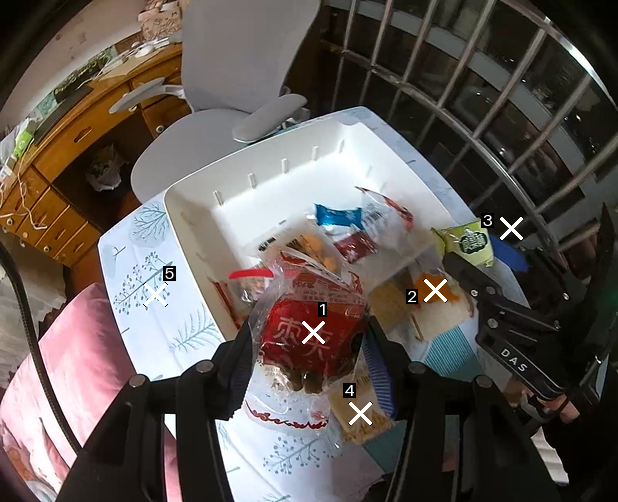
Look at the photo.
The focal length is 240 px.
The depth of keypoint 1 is 9.1 centimeters.
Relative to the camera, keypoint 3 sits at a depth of 45.4 centimeters.
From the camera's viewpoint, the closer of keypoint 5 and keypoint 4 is keypoint 4.
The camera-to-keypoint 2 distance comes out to 25.0 centimeters.
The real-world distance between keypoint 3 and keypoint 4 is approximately 58.7 centimeters.
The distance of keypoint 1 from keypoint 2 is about 21.6 centimeters.
